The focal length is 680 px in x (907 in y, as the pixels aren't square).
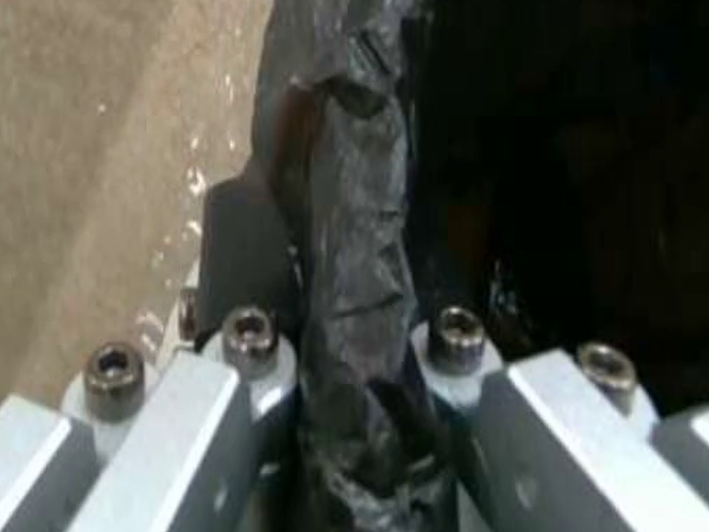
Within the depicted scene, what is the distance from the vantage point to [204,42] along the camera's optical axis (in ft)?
1.86

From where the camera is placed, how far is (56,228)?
486 millimetres

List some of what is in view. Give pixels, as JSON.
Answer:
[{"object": "bin", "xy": [638, 17]}]

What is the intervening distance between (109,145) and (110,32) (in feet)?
0.28

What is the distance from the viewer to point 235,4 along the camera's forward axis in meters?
0.59

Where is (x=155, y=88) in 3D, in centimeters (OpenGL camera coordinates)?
(-16.4, 11.0, -54.2)

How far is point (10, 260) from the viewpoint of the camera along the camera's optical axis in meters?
0.47

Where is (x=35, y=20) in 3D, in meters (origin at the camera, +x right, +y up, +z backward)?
(-0.269, 0.155, -0.534)

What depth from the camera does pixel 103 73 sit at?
53.4cm

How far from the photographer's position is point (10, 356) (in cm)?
45.2

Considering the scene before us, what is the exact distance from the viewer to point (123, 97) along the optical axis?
0.53 metres

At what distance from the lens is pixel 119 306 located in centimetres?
48.2
